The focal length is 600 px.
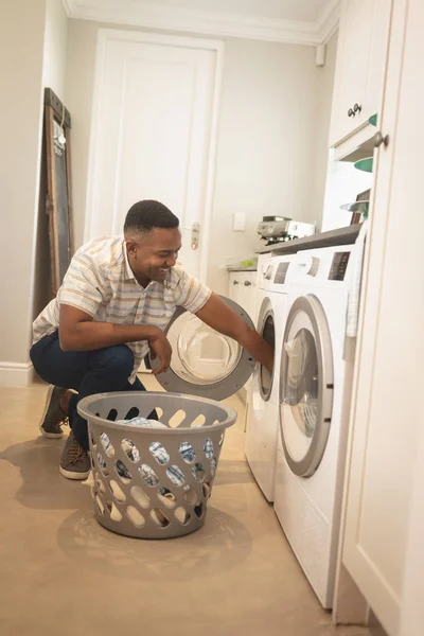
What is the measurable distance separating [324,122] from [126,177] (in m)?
1.38

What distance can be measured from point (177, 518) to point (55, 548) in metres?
0.33

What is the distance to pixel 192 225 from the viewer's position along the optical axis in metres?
4.20

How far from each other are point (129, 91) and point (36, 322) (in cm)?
246

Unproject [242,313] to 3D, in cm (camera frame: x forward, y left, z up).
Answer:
(221, -11, 2)

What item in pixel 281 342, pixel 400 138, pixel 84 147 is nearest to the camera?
pixel 400 138

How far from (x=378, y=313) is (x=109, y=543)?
0.95 metres

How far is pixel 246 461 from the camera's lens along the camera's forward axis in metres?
2.41

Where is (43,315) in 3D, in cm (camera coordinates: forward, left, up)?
(216, 61, 1)

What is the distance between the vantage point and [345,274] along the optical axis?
1368 millimetres

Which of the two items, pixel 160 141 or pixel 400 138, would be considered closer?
pixel 400 138

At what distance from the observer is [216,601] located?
1339 millimetres

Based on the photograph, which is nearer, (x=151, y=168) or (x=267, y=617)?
(x=267, y=617)

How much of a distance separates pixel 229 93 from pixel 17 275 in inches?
75.7

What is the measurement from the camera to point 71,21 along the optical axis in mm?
3982

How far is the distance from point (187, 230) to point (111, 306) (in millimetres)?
2311

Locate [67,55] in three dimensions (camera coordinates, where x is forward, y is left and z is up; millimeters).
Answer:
(3992, 966, 1752)

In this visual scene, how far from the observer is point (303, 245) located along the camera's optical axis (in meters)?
2.02

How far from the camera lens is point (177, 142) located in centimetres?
414

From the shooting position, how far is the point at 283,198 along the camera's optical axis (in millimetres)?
4184

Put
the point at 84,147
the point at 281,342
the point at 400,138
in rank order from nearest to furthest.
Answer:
the point at 400,138 → the point at 281,342 → the point at 84,147

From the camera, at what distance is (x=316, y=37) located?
404 cm

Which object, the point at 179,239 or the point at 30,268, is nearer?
the point at 179,239
